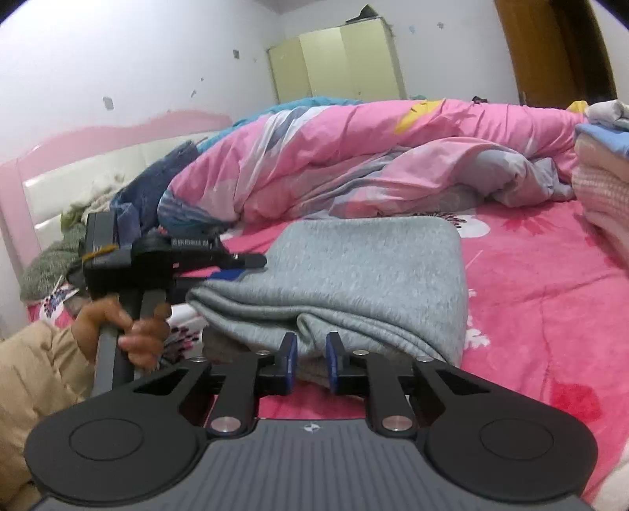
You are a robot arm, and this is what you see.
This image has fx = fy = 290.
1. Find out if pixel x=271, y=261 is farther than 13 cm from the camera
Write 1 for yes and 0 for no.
1
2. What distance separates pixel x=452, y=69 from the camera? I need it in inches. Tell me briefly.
The estimated depth of pixel x=452, y=69 from the camera is 73.2 in.
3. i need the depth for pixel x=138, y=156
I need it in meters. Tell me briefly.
Along the camera's viewing axis, pixel x=138, y=156 is 1.154 m out.
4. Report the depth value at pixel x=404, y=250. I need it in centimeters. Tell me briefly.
Pixel x=404, y=250 lies at roughly 27.9 cm from the camera.
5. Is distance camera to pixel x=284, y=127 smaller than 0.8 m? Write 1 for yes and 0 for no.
1
